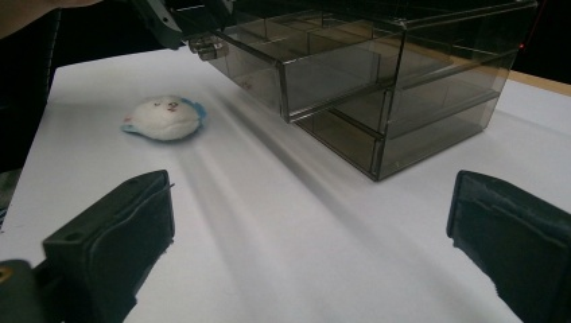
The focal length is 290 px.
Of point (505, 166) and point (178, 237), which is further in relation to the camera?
point (505, 166)

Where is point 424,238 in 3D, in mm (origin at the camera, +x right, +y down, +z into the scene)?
(80, 45, 168)

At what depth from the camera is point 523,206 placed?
0.068m

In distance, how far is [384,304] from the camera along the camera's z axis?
0.451ft

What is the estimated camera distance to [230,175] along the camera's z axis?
0.224 metres

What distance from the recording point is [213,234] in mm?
178

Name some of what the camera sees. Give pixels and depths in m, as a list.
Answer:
- cabinet (404,86): 0.173 m
- toy (163,117): 0.248 m

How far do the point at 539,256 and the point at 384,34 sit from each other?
0.440 ft

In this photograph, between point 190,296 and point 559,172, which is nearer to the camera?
point 190,296

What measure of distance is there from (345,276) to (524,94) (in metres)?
0.313

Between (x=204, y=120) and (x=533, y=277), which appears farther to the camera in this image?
(x=204, y=120)

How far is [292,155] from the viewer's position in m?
0.243

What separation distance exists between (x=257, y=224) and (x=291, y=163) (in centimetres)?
6.7

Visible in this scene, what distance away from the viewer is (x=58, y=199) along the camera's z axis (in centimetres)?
21.0

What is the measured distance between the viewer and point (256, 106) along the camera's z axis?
32.1 centimetres

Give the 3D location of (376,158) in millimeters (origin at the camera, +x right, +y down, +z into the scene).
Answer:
(62, -2, 200)

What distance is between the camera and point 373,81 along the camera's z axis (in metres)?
0.176

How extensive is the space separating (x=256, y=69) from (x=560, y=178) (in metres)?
0.224
